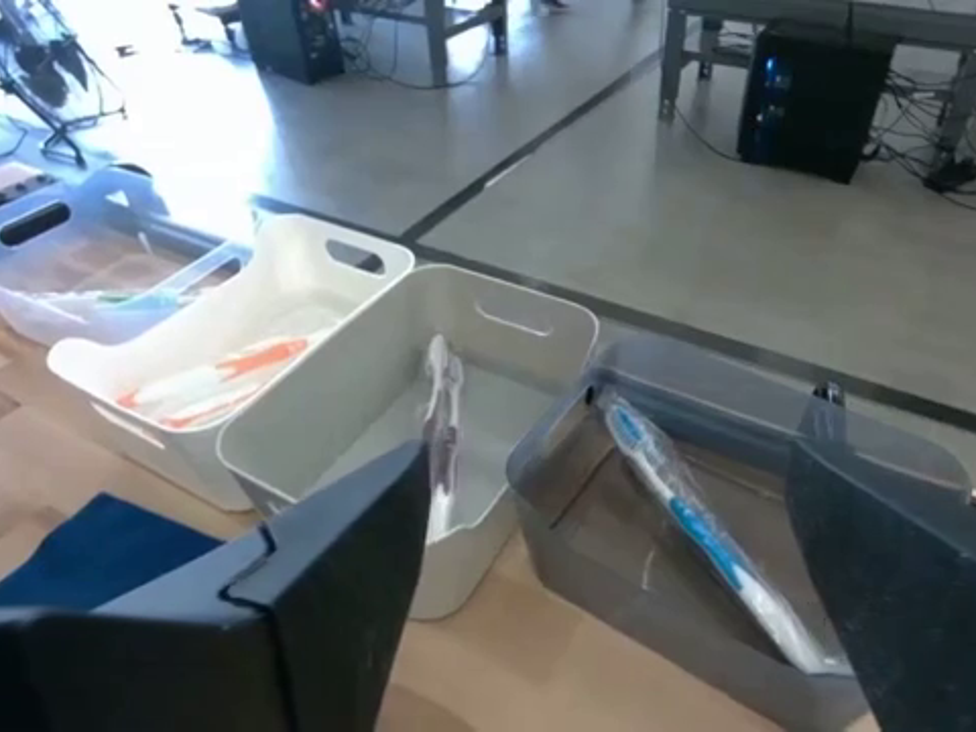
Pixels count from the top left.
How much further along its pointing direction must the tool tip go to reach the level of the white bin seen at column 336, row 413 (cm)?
Roughly 27.3 cm.
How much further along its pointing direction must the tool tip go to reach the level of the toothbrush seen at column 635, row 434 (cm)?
Roughly 24.3 cm.
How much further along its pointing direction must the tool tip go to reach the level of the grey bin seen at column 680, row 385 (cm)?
Roughly 26.1 cm.
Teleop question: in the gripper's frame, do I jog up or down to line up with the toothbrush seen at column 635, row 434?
You'd move down.
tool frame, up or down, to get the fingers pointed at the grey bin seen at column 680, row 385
In the gripper's frame, the vertical direction toward the grey bin seen at column 680, row 385 is down.
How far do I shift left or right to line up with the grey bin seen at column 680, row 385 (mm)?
Best guess: 58 mm to the right.
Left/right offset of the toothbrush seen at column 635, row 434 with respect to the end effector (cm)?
Best guess: 3.1 cm to the right.
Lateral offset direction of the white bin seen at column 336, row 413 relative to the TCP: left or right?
Left, as far as I can tell.
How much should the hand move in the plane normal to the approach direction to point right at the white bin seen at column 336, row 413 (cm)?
Move the gripper 15.0 cm to the left and 11.9 cm down.
